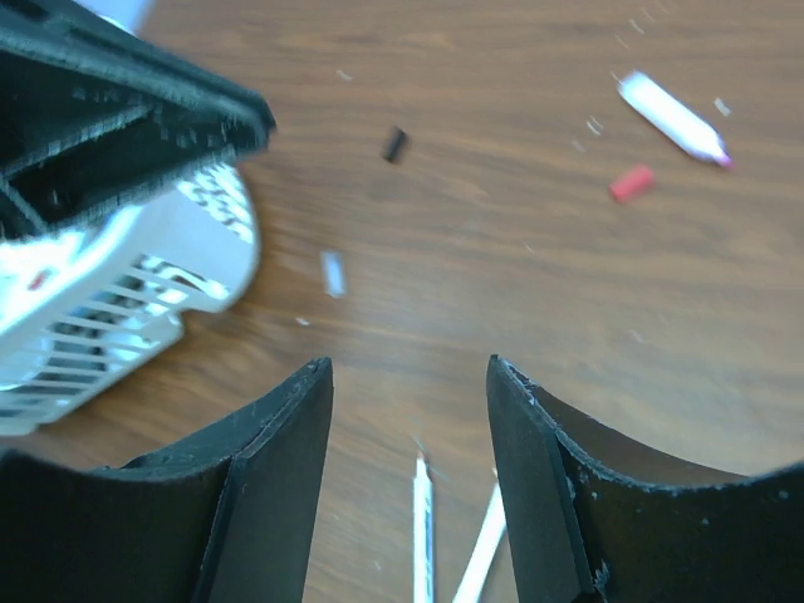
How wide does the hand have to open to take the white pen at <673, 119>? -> A grasp on the white pen at <673, 119> requires a jaw opening of about 24 millimetres.
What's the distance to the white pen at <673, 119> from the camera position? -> The picture puts the white pen at <673, 119> at a depth of 377 millimetres.
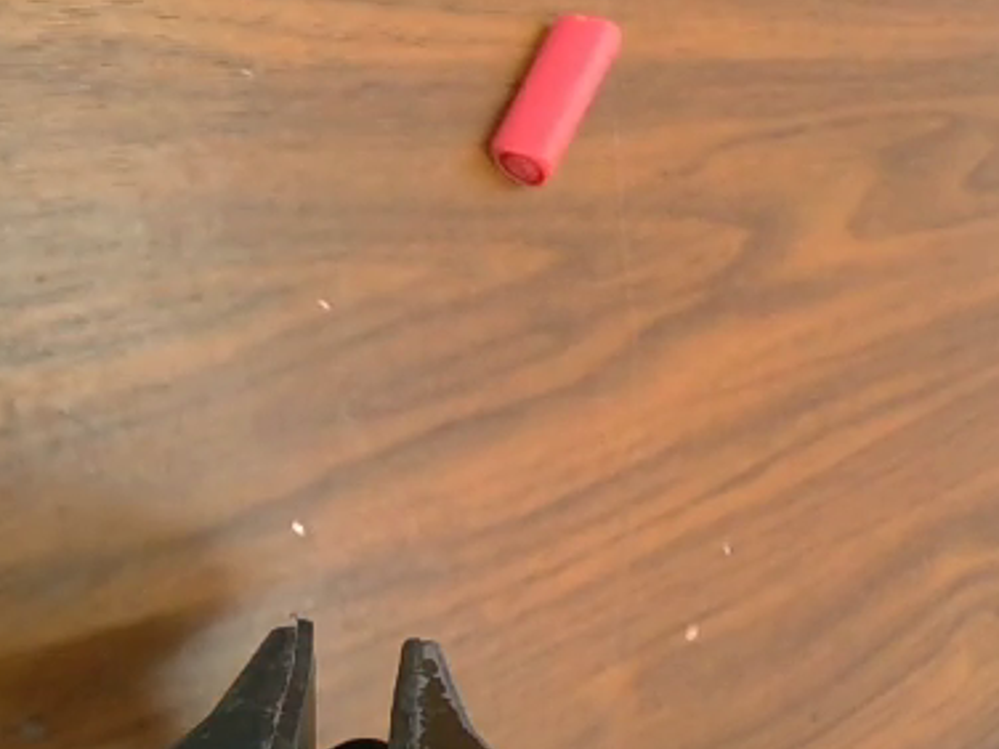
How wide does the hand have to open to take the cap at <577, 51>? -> A grasp on the cap at <577, 51> requires a jaw opening of about 12 millimetres.
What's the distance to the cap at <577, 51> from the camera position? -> The picture puts the cap at <577, 51> at a depth of 185 millimetres.
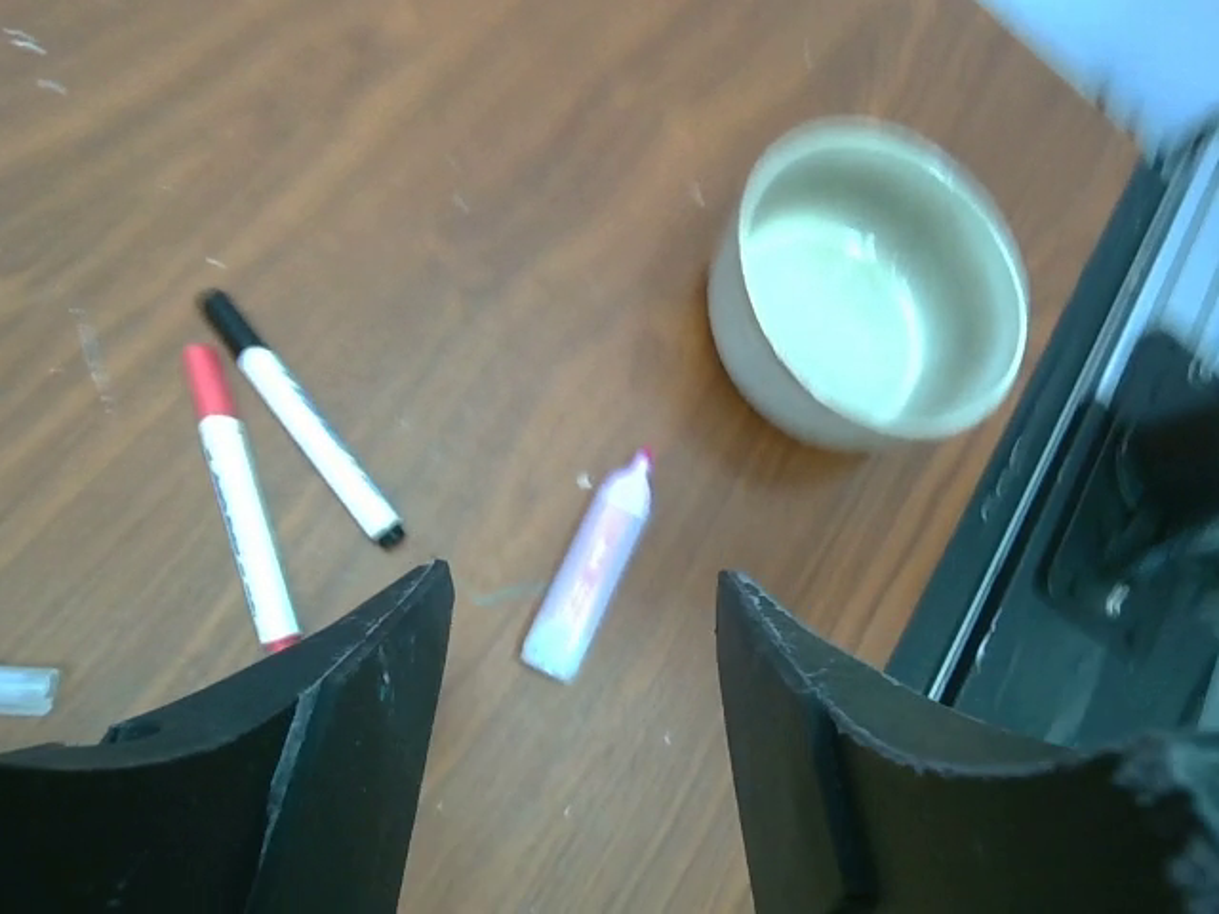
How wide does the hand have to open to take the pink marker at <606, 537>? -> A grasp on the pink marker at <606, 537> requires a jaw opening of about 23 millimetres.
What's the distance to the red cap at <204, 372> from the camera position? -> The picture puts the red cap at <204, 372> at a depth of 279 millimetres.
